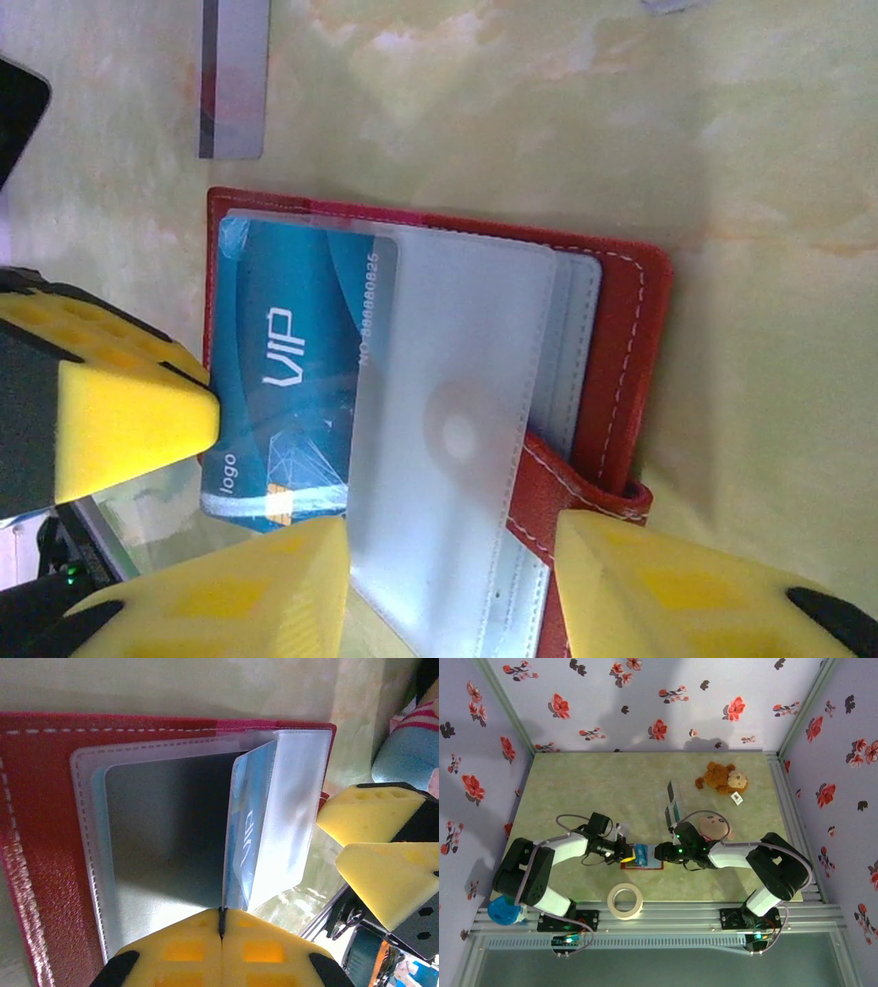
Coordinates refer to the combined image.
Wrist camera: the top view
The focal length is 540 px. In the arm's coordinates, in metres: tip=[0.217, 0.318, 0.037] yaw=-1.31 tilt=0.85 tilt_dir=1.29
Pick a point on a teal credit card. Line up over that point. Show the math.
Teal credit card: at (282, 391)
Where the gripper would land: (502, 517)
Error right in the image ~ -0.065 m
Error up in the image ~ 0.019 m
Image right, in the arm's axes = (cos(yaw), sin(yaw)) = (cos(-1.31), sin(-1.31)) = (0.258, -0.966)
Image up, in the arm's axes = (-sin(yaw), cos(yaw)) = (0.966, 0.258)
Move = error right * image right + error up * image up = -0.065 * (0.258, -0.966) + 0.019 * (0.966, 0.258) = (0.002, 0.068) m
Goal = tip + move = (0.217, 0.318) + (0.002, 0.068) = (0.219, 0.386) m
Length of the move = sqrt(0.002**2 + 0.068**2) = 0.068 m
Lined up before moving (within 0.02 m)? 0.068 >= 0.02, so no
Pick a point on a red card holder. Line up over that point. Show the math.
Red card holder: at (620, 343)
Where the gripper would land: (502, 517)
Error right in the image ~ 0.022 m
Error up in the image ~ 0.033 m
Image right, in the arm's axes = (cos(yaw), sin(yaw)) = (cos(-1.31), sin(-1.31)) = (0.258, -0.966)
Image up, in the arm's axes = (-sin(yaw), cos(yaw)) = (0.966, 0.258)
Move = error right * image right + error up * image up = 0.022 * (0.258, -0.966) + 0.033 * (0.966, 0.258) = (0.038, -0.013) m
Goal = tip + move = (0.217, 0.318) + (0.038, -0.013) = (0.255, 0.305) m
Length of the move = sqrt(0.038**2 + (-0.013)**2) = 0.040 m
Lined up before moving (within 0.02 m)? 0.040 >= 0.02, so no
